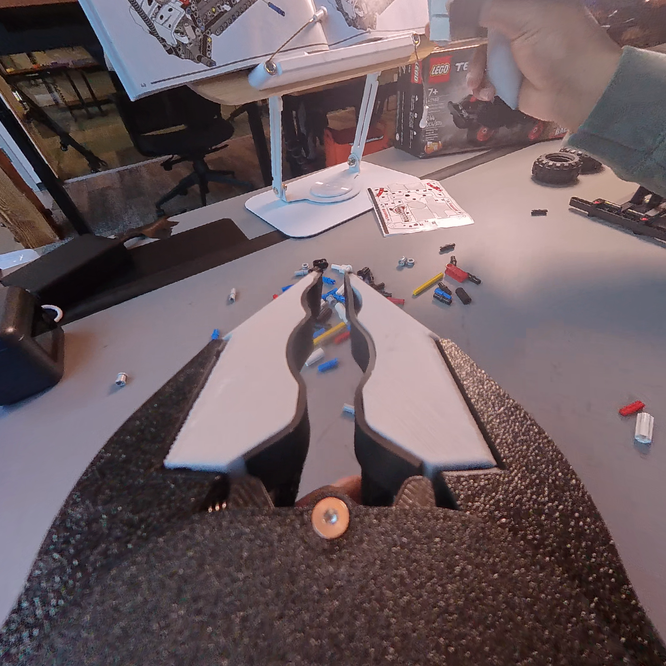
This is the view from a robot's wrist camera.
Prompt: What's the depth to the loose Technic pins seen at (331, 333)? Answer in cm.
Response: That's 26.6 centimetres.

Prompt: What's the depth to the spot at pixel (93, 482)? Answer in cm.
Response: That's 6.4 centimetres.

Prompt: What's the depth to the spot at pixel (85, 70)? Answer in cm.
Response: That's 405.2 centimetres.

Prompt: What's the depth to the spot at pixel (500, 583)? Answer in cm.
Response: That's 4.7 centimetres.

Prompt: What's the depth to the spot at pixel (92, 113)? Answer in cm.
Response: That's 430.9 centimetres.

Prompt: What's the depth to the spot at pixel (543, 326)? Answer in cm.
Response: That's 25.0 centimetres.

